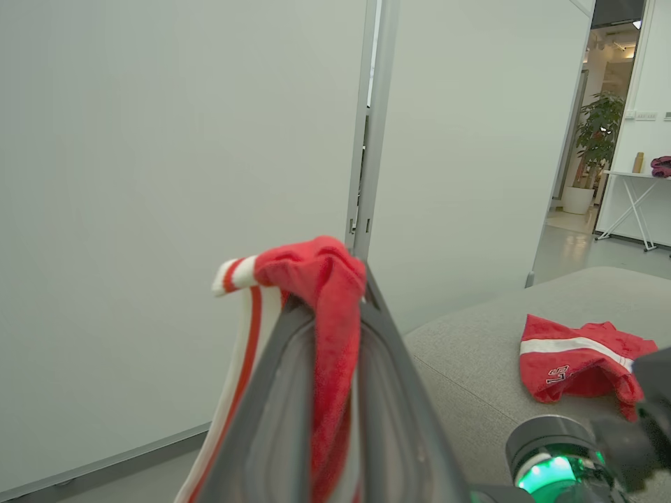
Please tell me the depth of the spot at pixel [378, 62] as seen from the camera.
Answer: 0.722 m
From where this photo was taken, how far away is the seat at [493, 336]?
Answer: 0.614 m
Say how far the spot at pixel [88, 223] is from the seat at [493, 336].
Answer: 0.685 m
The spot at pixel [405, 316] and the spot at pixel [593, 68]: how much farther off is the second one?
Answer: 3.002 m
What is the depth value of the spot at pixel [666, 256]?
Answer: 3.222 m
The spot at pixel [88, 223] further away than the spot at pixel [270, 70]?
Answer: no
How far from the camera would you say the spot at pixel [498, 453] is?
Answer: 0.453 m
